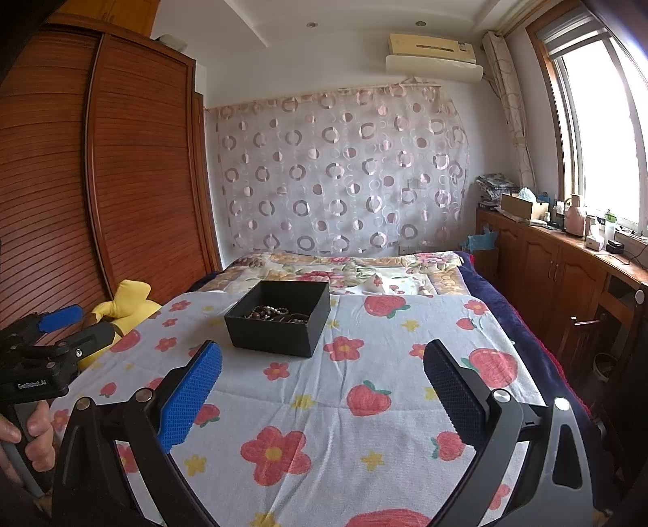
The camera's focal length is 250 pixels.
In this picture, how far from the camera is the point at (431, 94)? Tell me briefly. The depth of the point at (431, 94) is 62.5 inches.
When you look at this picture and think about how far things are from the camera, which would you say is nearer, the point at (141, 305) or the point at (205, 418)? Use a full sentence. When the point at (141, 305) and the point at (205, 418) are compared by distance to the camera, the closer is the point at (205, 418).
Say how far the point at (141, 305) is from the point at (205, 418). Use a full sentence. The segment joining the point at (141, 305) and the point at (205, 418) has a length of 25.0 inches.
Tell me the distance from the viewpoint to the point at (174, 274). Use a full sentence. The point at (174, 274) lies at roughly 43.6 inches from the camera.
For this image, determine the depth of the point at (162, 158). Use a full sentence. The camera is separated from the point at (162, 158) by 37.3 inches.
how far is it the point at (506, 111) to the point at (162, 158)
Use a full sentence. The real-world distance between the point at (506, 111) and the point at (162, 158) is approximately 97.5 inches.
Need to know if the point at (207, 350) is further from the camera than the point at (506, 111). no
